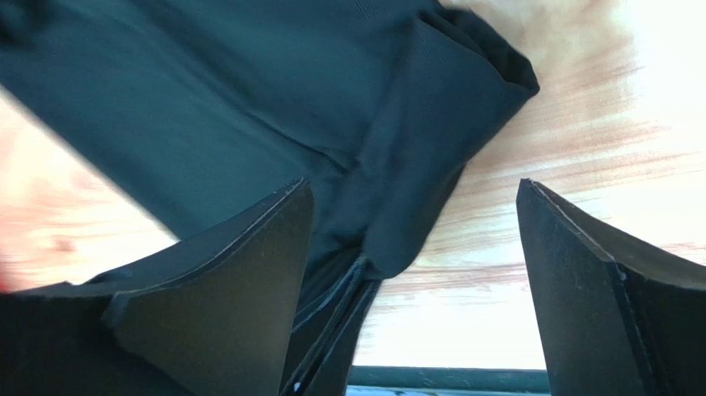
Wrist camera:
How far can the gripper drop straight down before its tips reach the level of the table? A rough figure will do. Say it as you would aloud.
Sixty-nine millimetres
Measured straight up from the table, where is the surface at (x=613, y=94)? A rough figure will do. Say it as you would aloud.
Zero millimetres
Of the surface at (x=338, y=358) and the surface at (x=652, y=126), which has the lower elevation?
The surface at (x=652, y=126)
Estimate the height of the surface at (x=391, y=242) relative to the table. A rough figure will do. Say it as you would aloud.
Twenty-one millimetres
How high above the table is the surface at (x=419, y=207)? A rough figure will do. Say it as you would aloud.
Seventeen millimetres
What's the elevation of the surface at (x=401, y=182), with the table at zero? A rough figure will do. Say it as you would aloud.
Sixteen millimetres
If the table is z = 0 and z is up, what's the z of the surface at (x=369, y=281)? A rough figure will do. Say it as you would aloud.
Twenty-nine millimetres
